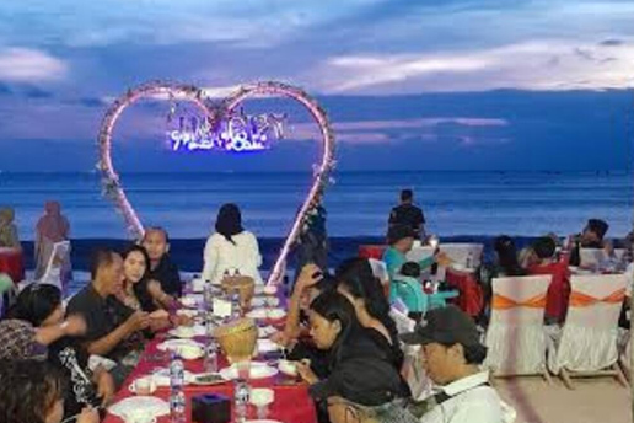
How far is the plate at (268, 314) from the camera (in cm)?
655.5
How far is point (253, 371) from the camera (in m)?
4.74
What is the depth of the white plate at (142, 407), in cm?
410.5
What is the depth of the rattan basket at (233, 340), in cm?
488.3
